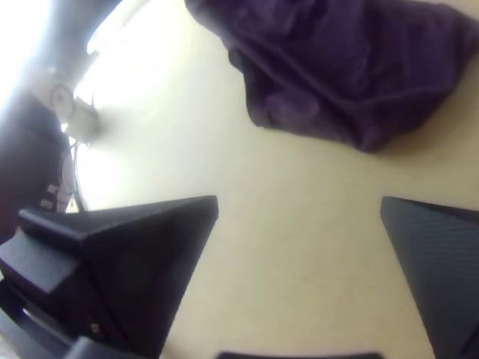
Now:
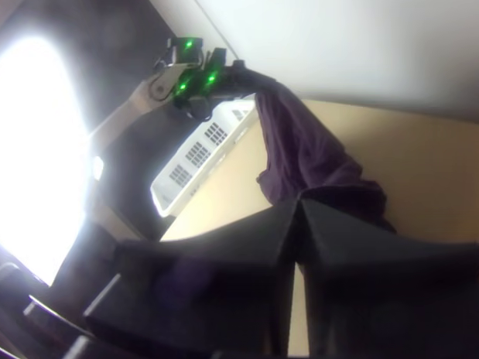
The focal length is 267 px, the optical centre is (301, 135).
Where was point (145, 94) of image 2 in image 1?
out of view
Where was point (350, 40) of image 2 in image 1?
out of view
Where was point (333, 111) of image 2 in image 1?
out of view
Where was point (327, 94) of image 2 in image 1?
out of view
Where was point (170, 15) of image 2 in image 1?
out of view
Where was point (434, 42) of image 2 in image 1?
out of view
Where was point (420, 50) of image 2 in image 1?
out of view
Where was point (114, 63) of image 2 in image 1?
out of view
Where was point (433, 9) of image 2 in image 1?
out of view
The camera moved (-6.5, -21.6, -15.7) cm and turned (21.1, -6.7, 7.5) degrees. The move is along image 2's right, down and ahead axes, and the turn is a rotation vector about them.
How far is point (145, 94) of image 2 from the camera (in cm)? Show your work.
In image 1: out of view, so can't triangulate
Estimated depth ≈ 45.0 cm
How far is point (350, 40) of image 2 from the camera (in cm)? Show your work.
In image 1: out of view, so can't triangulate
Estimated depth ≈ 73.2 cm
